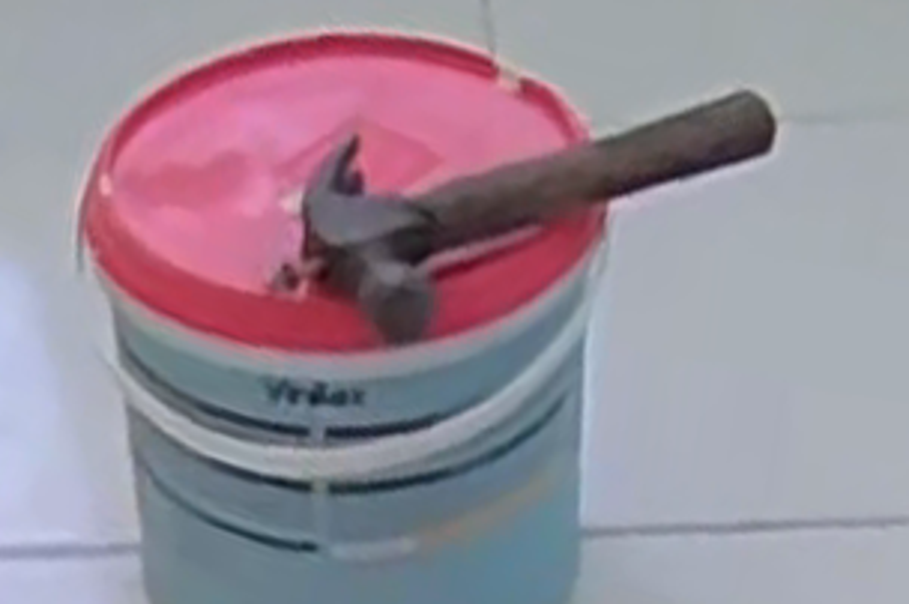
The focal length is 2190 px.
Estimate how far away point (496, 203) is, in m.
0.729
